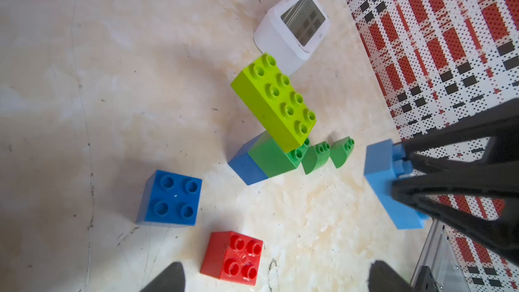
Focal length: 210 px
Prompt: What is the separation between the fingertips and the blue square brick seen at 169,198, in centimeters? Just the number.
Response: 8.8

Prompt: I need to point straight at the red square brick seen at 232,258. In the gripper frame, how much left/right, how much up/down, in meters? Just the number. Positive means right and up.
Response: -0.032, -0.050

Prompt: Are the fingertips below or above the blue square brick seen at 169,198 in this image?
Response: below

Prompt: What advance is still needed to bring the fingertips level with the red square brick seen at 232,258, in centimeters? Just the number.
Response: 4.7

